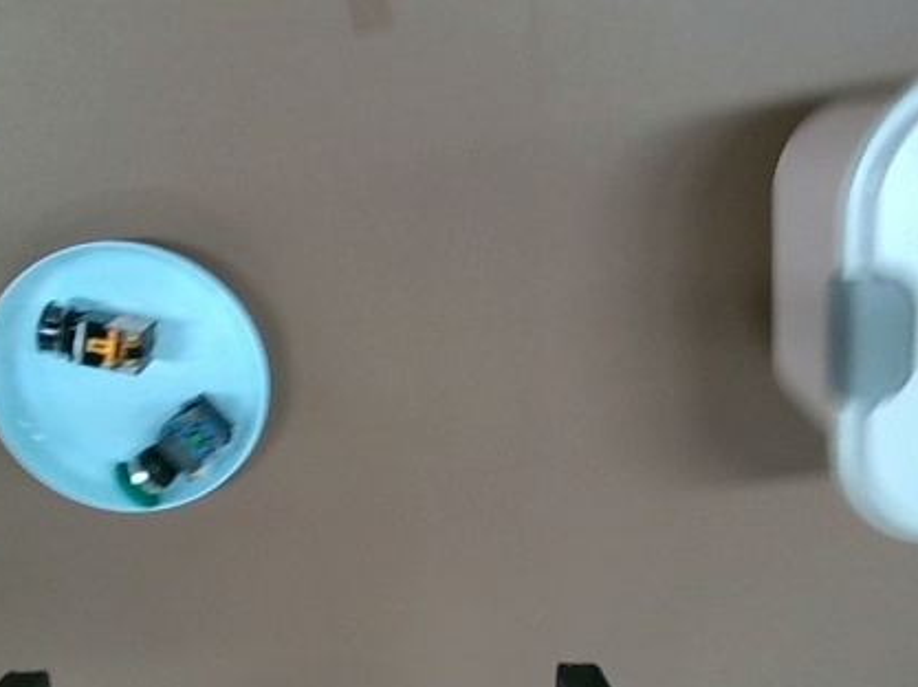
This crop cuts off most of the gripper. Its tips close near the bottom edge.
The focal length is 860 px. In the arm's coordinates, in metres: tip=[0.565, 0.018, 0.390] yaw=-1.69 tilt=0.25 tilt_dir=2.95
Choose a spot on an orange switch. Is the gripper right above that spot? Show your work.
Orange switch: at (97, 337)
Going straight down, the gripper lands at: (356, 246)
Offset right in the picture ≈ -0.160 m
Offset up in the picture ≈ -0.047 m
Picture right, in the arm's axes = (cos(yaw), sin(yaw)) = (cos(-1.69), sin(-1.69)) = (-0.119, -0.993)
Picture up, in the arm's axes = (-sin(yaw), cos(yaw)) = (0.993, -0.119)
Move = offset right × picture right + offset up × picture up = -0.160 × (-0.119, -0.993) + (-0.047) × (0.993, -0.119) = (-0.028, 0.164) m
Goal = tip + move = (0.565, 0.018) + (-0.028, 0.164) = (0.537, 0.182) m
Length of the move = √((-0.028)² + 0.164²) = 0.166 m
Lined up (within 0.02 m)? 0.166 ≥ 0.02, so no
